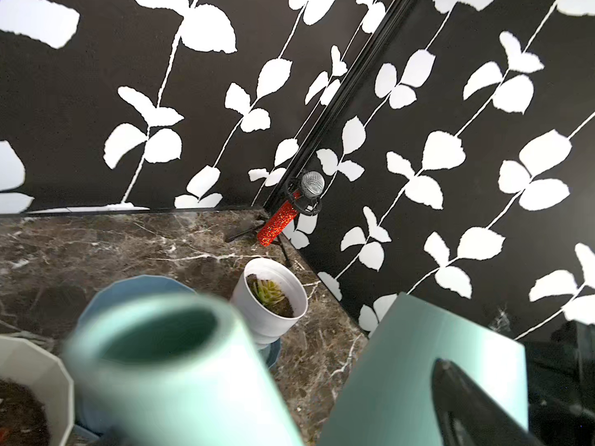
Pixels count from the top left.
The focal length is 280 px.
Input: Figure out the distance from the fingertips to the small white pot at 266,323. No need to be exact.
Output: 37cm.
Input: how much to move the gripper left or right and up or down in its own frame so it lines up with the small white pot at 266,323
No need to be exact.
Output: Left by 8cm; down by 25cm.
